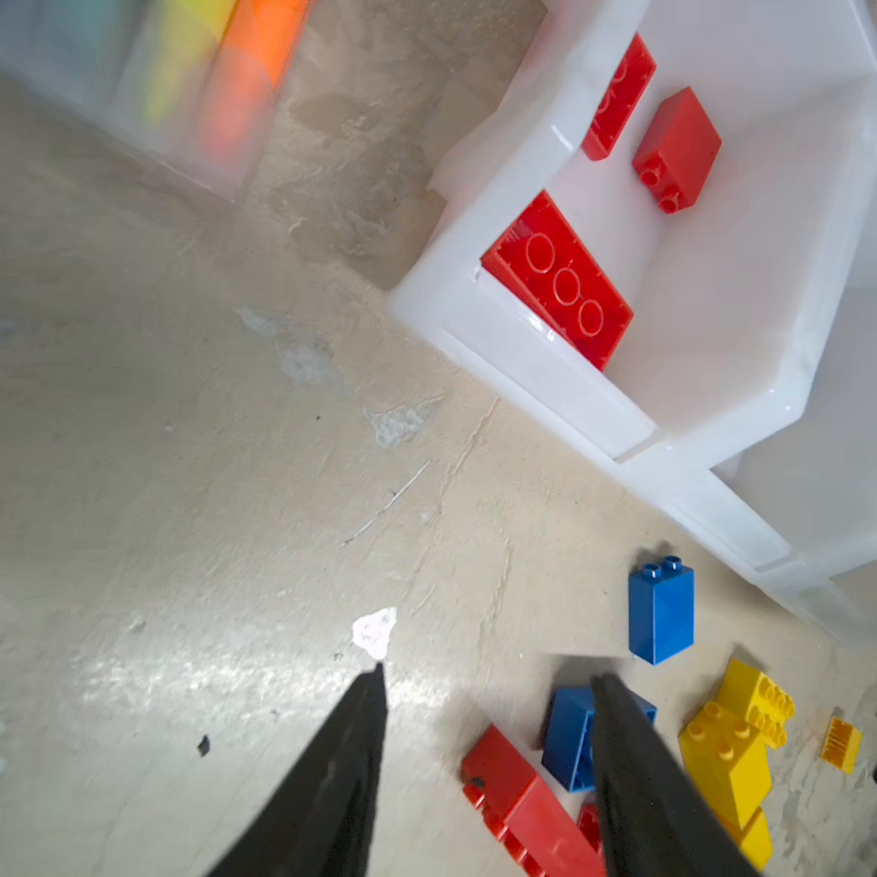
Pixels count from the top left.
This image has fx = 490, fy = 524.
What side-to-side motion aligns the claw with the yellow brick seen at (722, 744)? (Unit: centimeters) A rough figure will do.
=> 13 right
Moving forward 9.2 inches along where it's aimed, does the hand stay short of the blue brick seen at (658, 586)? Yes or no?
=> no
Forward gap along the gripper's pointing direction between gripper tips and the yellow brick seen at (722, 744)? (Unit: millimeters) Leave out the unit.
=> 101
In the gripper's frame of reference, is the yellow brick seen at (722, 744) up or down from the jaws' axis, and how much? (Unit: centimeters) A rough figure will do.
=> 18 down
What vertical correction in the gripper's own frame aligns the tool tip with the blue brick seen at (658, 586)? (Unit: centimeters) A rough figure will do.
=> 8 down
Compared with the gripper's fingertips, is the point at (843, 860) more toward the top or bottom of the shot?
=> bottom
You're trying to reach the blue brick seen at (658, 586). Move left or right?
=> right
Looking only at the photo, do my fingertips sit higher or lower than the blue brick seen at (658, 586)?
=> lower
